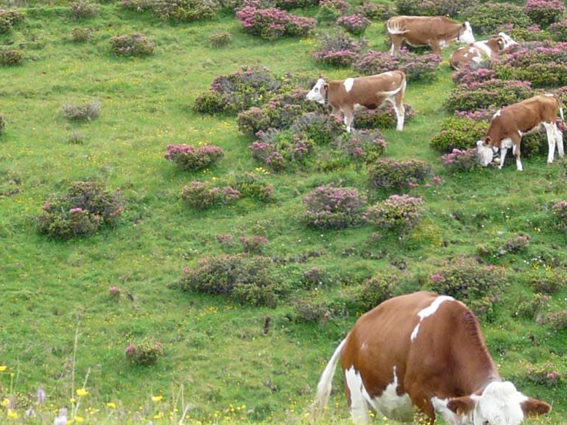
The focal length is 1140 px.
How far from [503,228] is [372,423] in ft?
44.6

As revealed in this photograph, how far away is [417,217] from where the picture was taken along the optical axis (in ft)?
82.9

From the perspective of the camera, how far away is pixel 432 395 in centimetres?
1370

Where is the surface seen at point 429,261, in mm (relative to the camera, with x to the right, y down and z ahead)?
(3028, 1014, 24156)

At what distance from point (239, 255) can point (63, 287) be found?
3.73 metres

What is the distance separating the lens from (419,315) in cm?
1424

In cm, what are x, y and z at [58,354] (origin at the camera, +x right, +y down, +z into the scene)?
(-413, 261, 2064)

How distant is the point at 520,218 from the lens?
85.2 ft

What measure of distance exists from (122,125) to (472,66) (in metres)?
10.7

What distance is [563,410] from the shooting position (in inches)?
778

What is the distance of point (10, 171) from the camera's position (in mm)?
28113

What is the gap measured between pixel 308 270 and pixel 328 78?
38.3 feet

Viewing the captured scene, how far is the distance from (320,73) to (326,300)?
13262 millimetres

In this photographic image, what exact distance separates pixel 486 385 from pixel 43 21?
2947 centimetres

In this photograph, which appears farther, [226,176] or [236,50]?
[236,50]

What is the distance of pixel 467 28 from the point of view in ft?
124

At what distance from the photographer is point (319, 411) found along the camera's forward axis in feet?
41.3

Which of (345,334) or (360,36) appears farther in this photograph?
(360,36)

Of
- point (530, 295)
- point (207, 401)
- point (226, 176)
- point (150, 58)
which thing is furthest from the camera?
point (150, 58)

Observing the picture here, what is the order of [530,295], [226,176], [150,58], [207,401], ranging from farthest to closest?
[150,58], [226,176], [530,295], [207,401]

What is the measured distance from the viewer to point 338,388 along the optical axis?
18.7 meters

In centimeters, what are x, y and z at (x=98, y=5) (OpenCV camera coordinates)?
(-665, -745, 4071)

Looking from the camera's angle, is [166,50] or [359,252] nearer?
[359,252]
